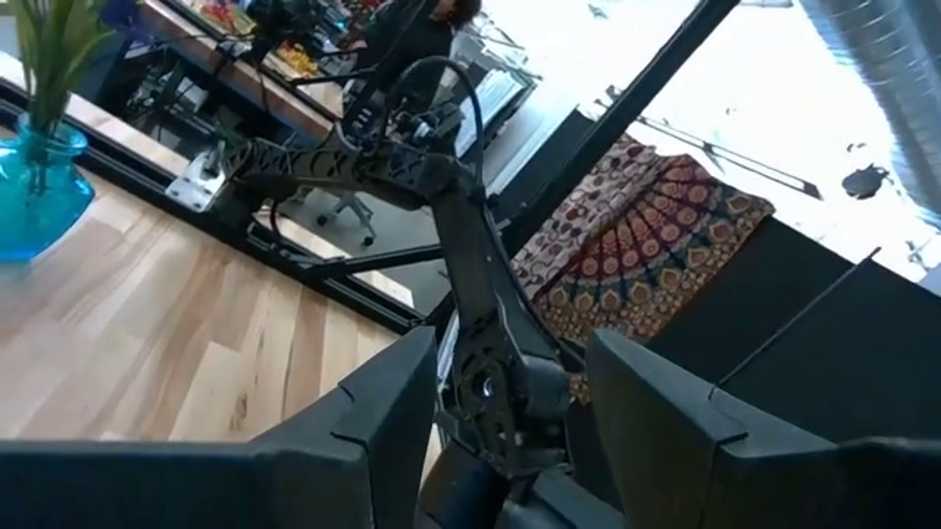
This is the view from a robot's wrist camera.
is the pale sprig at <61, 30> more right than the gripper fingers No
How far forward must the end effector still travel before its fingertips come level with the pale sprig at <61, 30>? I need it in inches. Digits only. 10.8
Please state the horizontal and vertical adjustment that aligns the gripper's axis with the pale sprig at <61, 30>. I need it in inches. 11.9 left and 3.9 up
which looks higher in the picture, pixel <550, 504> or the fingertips The fingertips
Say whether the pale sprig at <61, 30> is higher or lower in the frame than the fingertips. Higher
